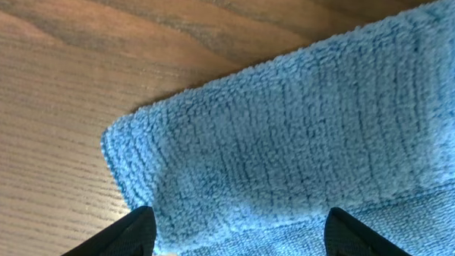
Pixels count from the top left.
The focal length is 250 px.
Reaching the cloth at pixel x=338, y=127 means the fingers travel 4.1 cm to the right, 3.0 cm up and 2.0 cm forward.
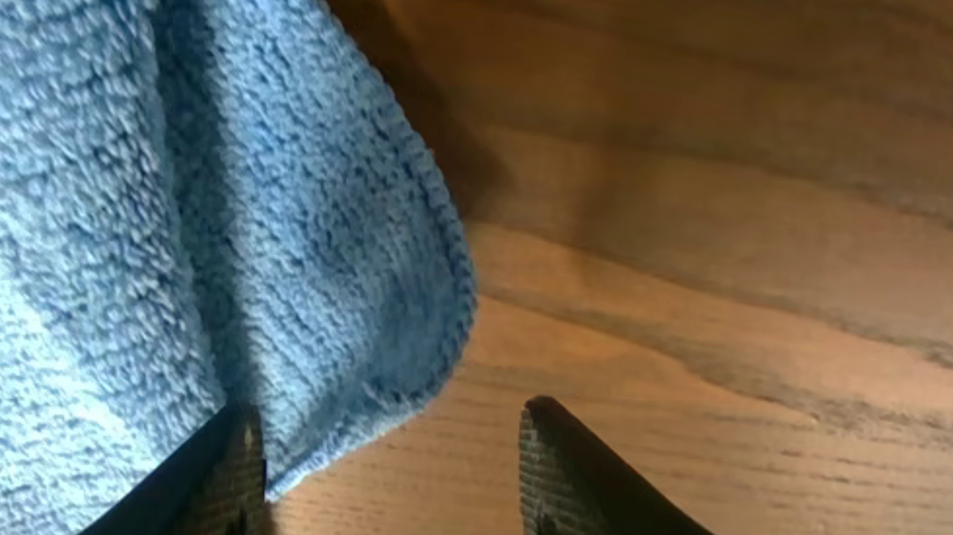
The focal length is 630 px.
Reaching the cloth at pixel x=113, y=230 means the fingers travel 4.3 cm to the left, 2.7 cm up and 1.8 cm forward.
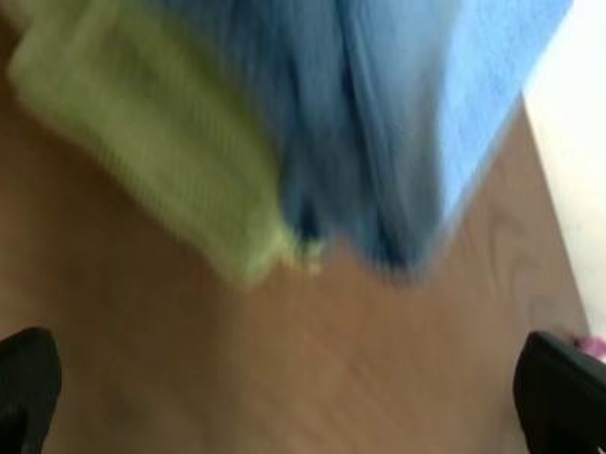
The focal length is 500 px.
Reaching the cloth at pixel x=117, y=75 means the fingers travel 4.5 cm to the left, 3.7 cm up and 6.6 cm forward.
